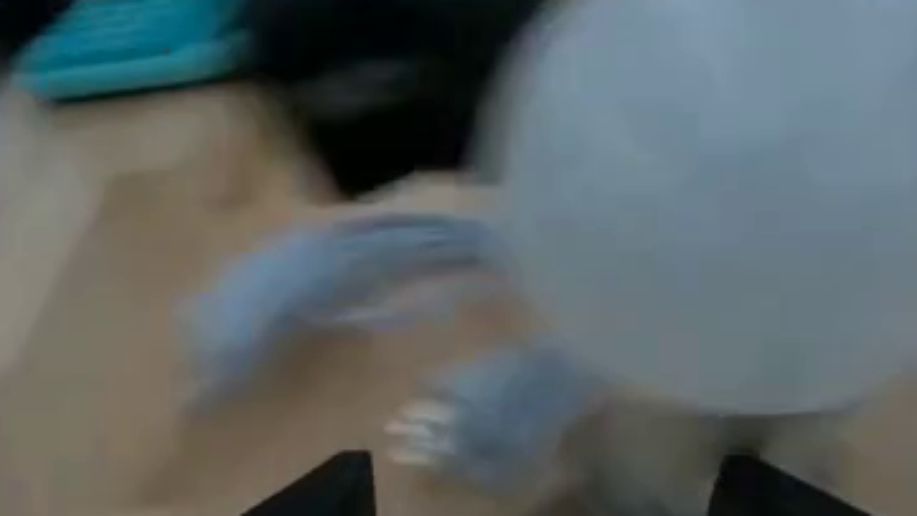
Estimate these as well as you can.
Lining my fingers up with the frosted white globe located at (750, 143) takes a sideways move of 1.8cm to the right.
